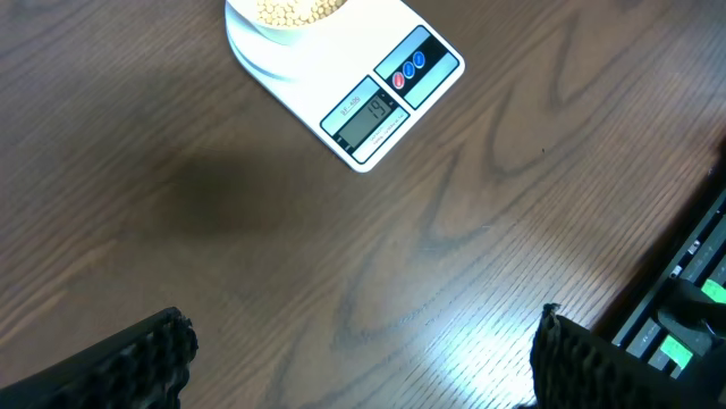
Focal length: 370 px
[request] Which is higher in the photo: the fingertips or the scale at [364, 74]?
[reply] The scale at [364, 74].
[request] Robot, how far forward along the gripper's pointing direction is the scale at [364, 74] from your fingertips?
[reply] Roughly 0.290 m.
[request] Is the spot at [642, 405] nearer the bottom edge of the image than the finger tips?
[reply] Yes.
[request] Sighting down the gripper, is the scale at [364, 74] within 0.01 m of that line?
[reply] No
